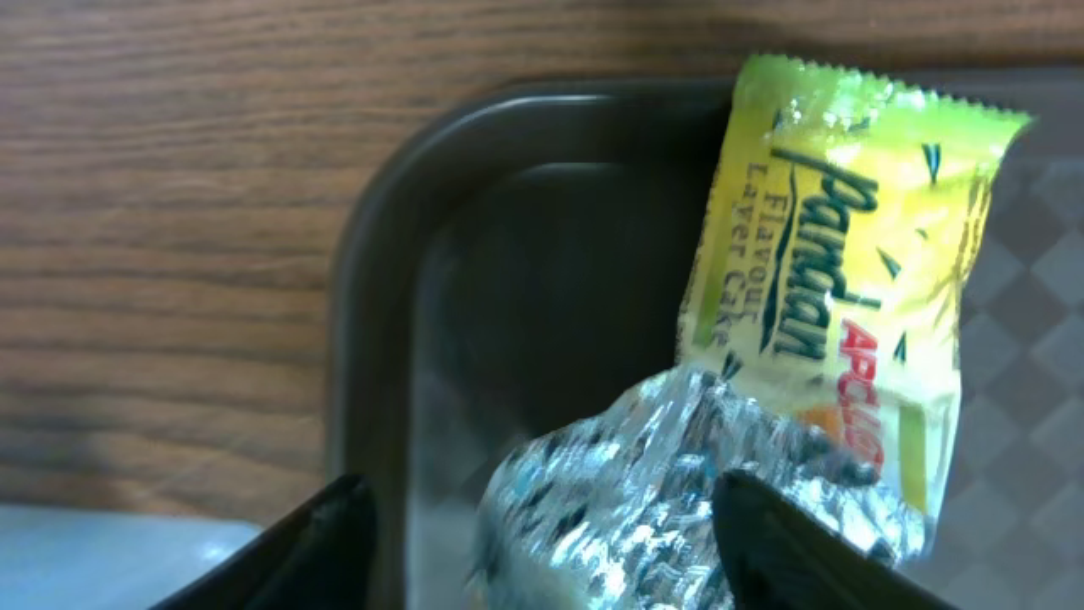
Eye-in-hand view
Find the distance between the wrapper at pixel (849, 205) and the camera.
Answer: around 0.104 metres
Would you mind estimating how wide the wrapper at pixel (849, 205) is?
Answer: around 0.049 metres
